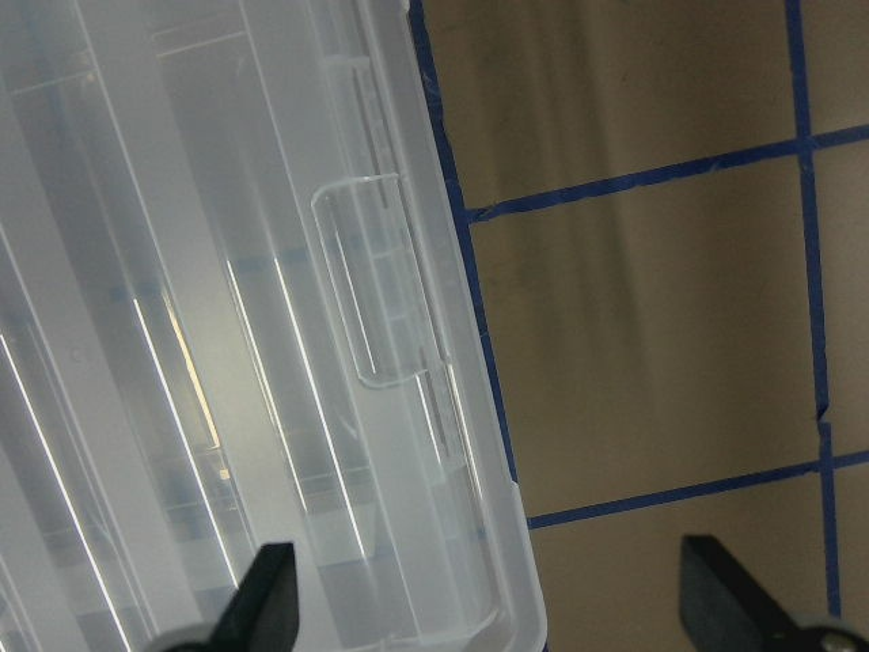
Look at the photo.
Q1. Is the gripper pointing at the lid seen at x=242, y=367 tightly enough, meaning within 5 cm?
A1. no

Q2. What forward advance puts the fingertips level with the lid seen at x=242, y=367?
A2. About 0.193 m.

